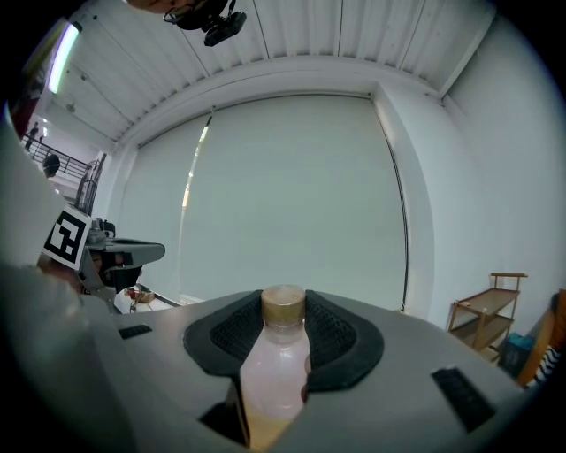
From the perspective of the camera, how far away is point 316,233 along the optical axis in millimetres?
828

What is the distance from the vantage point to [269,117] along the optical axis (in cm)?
102.6

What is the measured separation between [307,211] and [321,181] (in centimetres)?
23.6

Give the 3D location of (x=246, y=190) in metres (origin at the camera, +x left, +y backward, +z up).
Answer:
(0.282, -0.930, 0.240)

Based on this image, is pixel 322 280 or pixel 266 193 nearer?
pixel 322 280

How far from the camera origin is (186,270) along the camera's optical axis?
0.902 m

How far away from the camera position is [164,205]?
1.042 metres

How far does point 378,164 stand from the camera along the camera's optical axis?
84.5 cm

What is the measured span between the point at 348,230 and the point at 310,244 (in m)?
0.263

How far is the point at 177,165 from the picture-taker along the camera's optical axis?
1.099m

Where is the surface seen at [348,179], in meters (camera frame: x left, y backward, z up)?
(-0.437, -0.855, 0.311)

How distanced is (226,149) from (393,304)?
179.3cm

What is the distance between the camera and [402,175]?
782 millimetres

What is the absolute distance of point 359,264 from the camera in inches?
30.22

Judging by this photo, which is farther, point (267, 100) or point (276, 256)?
point (267, 100)

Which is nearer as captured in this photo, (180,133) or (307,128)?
(307,128)

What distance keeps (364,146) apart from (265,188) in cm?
85.1

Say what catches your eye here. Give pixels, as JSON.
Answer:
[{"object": "container", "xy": [276, 372]}]
